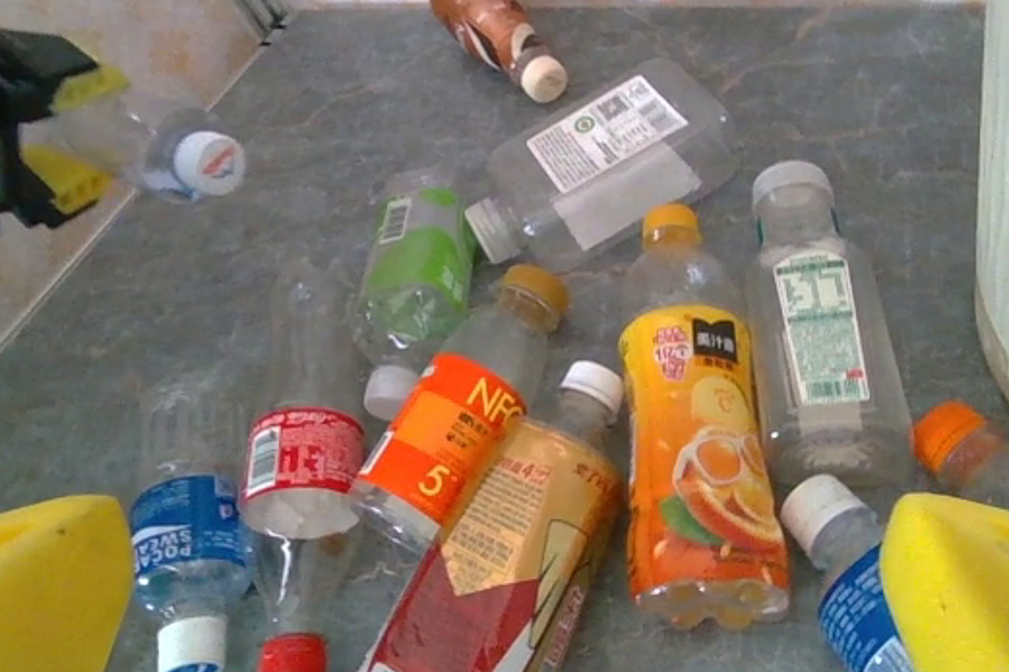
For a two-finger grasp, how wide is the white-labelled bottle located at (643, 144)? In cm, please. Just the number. 9.0
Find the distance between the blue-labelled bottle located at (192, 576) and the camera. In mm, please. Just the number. 377
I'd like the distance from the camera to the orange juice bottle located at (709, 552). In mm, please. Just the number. 284
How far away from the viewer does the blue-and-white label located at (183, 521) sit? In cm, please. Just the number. 38.5
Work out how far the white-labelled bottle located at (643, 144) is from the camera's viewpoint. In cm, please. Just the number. 44.1
